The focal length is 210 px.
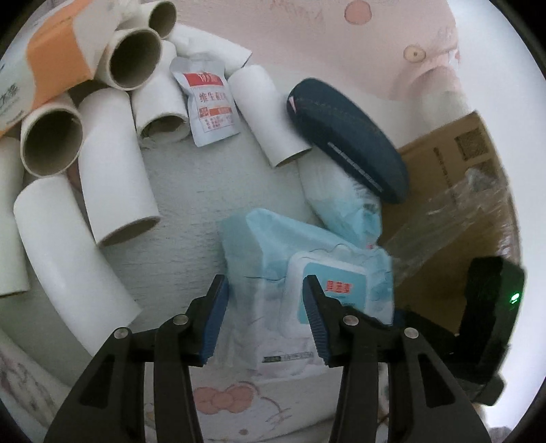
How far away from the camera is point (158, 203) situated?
140 mm

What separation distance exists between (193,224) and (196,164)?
0.166ft

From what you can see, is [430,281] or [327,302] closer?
[327,302]

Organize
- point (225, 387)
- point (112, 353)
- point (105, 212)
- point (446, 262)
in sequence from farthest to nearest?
point (446, 262)
point (225, 387)
point (105, 212)
point (112, 353)

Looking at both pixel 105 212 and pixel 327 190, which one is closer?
pixel 105 212

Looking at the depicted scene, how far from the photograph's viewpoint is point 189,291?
0.141m

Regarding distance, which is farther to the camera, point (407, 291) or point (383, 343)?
point (407, 291)

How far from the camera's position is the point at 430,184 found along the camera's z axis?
18.4 cm

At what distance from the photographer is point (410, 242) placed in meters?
0.219

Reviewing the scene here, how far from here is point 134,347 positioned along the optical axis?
61 millimetres

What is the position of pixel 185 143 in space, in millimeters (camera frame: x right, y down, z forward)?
(-71, -72, 156)

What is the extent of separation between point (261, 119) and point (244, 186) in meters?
0.066

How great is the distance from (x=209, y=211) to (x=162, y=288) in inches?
2.70

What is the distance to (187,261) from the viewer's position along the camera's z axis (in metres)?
0.144

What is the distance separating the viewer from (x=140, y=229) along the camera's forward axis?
0.405 feet

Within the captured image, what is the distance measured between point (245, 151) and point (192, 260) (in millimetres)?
108

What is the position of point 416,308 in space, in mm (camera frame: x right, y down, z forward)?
(214, 116, 235)

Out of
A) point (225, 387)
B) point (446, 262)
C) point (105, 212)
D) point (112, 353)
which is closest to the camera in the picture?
point (112, 353)

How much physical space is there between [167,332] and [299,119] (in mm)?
165

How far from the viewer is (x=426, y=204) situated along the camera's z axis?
0.635 feet

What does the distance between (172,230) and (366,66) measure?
0.504m

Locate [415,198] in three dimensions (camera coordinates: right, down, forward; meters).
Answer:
(0.173, -0.036, 0.204)

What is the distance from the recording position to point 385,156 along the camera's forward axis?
0.172 m
